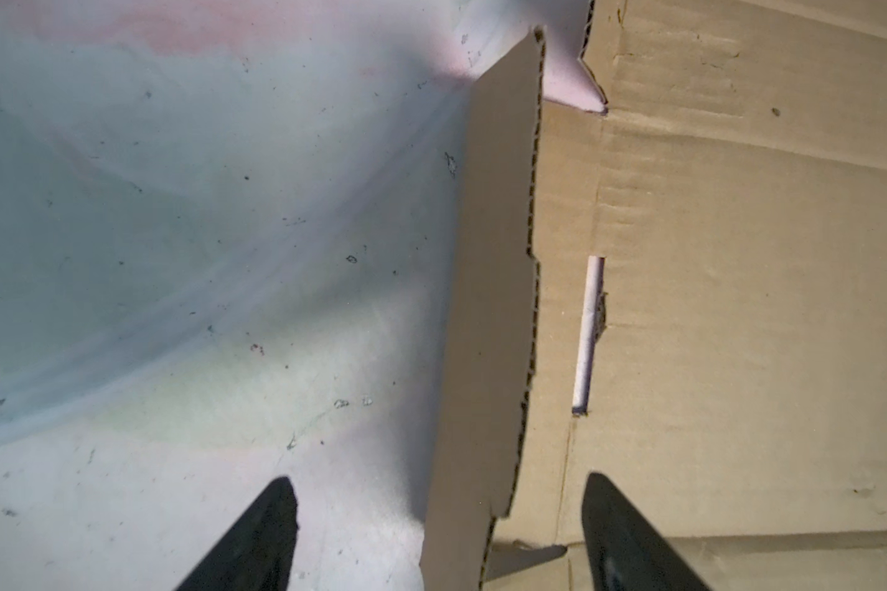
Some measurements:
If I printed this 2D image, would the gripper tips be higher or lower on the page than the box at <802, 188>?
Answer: lower
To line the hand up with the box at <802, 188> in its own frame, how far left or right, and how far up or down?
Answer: 161 mm right, 30 mm up
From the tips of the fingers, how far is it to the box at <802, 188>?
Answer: about 197 mm
